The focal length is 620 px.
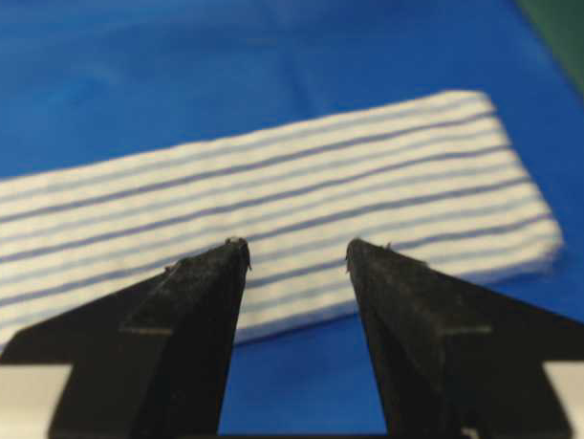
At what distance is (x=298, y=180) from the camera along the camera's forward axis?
0.389 meters

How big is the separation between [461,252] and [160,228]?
176mm

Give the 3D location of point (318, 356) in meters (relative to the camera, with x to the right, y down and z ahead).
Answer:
(0.014, 0.072, 0.325)

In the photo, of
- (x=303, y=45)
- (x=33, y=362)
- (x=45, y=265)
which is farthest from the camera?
(x=303, y=45)

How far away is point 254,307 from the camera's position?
13.30 inches

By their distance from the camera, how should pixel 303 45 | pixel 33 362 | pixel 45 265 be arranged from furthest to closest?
pixel 303 45, pixel 45 265, pixel 33 362

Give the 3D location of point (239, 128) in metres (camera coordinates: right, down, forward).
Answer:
(-0.035, -0.060, 0.414)

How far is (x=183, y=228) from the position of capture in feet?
1.187

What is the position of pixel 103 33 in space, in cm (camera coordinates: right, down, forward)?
(-14.1, -13.9, 46.6)

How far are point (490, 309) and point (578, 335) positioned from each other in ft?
0.046

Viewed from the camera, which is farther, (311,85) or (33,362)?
(311,85)

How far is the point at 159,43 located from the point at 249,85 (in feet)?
0.264

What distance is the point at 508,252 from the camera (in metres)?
0.361

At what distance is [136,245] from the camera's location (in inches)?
13.93

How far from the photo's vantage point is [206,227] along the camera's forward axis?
36.3 centimetres

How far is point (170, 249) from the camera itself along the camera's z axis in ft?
1.159

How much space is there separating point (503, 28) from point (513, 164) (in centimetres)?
13.6

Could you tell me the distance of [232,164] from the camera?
1.291 feet

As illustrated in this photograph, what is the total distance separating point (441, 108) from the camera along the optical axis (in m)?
0.425

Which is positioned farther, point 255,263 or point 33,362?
point 255,263

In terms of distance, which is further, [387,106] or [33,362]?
[387,106]

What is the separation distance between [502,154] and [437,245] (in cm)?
8.6

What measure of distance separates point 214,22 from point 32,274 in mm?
239
